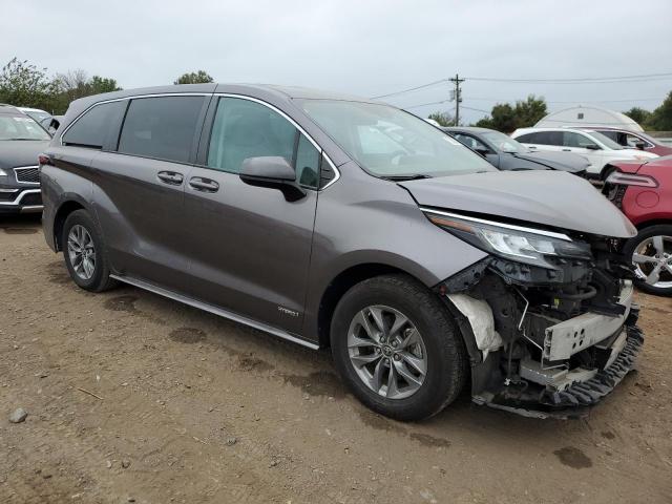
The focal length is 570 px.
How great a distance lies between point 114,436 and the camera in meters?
2.87

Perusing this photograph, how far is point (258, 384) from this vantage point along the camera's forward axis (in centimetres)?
347

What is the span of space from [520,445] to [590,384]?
48 centimetres

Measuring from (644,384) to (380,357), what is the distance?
1.79 meters

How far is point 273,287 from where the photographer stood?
3.42 metres

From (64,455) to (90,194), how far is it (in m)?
2.50

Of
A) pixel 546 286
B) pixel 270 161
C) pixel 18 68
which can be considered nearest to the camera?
pixel 546 286

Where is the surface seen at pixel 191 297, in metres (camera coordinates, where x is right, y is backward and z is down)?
(-1.02, -4.02, 0.32)

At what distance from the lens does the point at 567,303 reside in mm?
2756

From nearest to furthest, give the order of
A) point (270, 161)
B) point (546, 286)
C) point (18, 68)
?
point (546, 286) → point (270, 161) → point (18, 68)

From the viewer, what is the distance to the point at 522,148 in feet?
34.8

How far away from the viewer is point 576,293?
285 cm

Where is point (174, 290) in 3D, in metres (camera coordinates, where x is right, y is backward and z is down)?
(-1.17, -4.12, 0.28)

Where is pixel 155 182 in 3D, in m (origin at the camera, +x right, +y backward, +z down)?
(-1.28, -4.03, -0.50)

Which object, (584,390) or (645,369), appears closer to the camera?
(584,390)

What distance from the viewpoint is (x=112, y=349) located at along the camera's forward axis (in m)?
3.90

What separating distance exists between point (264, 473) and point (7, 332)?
101 inches

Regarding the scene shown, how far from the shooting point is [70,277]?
17.4 ft

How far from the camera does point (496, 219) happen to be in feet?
8.96

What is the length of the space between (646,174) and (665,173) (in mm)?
152

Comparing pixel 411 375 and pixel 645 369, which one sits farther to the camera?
pixel 645 369

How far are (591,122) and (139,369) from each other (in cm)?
2880

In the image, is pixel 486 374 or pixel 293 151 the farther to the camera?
pixel 293 151
